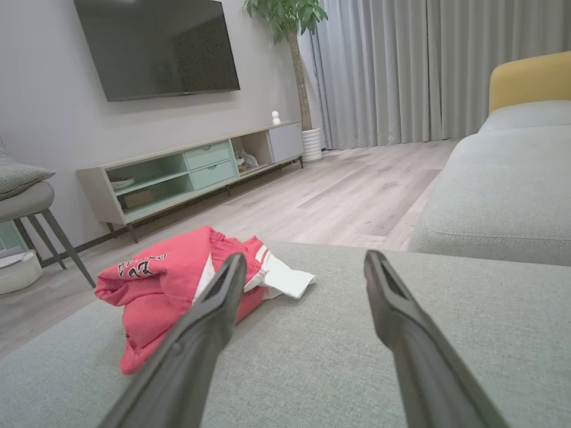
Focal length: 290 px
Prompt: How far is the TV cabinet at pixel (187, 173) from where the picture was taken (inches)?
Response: 85.9 in

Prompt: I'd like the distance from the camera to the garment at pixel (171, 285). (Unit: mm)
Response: 279 mm

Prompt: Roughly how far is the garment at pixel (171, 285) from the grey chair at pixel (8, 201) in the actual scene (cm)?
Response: 136.1 cm

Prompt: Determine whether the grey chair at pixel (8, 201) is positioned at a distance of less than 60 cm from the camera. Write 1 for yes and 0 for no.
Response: 0

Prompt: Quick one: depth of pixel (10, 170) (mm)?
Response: 1230 mm

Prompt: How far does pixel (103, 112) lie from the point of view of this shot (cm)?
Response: 204.6 cm

